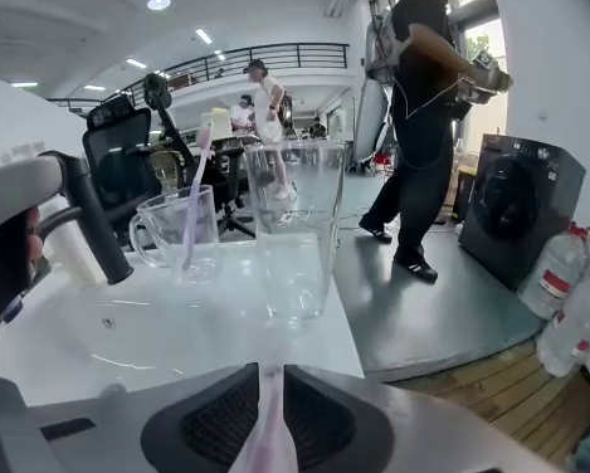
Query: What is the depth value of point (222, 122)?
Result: 162 centimetres
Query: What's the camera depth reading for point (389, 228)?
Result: 162 centimetres
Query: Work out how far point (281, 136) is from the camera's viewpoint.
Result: 220 centimetres
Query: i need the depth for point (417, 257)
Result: 104 centimetres
